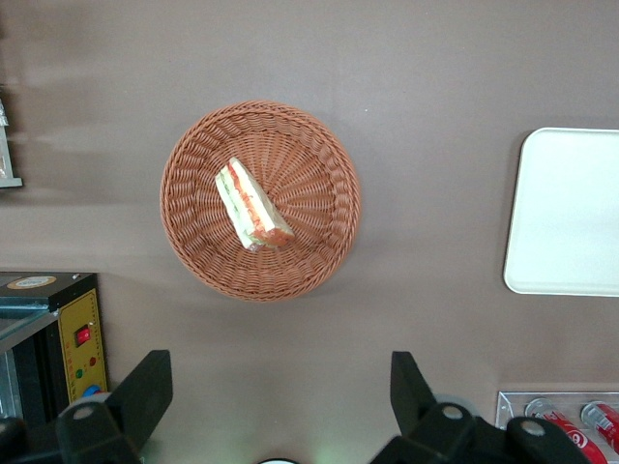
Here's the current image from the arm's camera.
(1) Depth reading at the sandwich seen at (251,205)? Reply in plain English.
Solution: Measured from the camera, the sandwich seen at (251,205) is 19.7 inches away.
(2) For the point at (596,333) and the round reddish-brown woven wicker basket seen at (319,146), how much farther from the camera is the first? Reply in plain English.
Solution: The depth gap between the round reddish-brown woven wicker basket seen at (319,146) and the farther point at (596,333) is 3.6 inches.
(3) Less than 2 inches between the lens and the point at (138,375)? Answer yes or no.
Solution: No
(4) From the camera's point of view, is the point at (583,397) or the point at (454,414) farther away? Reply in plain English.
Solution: Ranking the point at (454,414) and the point at (583,397) by depth, the farther comes out as the point at (583,397).
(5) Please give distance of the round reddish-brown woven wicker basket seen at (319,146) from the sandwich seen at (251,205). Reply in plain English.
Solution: The Euclidean distance from the round reddish-brown woven wicker basket seen at (319,146) to the sandwich seen at (251,205) measures 5.4 inches.
